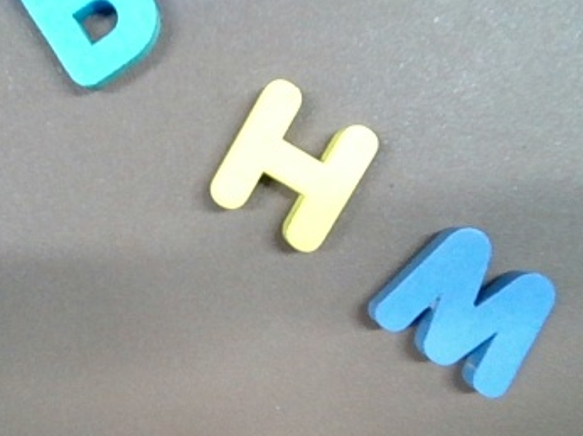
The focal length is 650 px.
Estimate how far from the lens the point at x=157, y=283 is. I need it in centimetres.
Approximately 16.0 cm.
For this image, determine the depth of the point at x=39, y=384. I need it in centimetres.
Approximately 15.8 cm.
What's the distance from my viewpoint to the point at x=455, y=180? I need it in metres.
Approximately 0.166 m.
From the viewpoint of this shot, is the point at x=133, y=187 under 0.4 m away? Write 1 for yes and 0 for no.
1
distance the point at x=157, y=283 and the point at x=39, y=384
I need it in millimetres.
Approximately 41 mm.
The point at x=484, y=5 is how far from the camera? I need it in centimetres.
Approximately 16.3 cm.
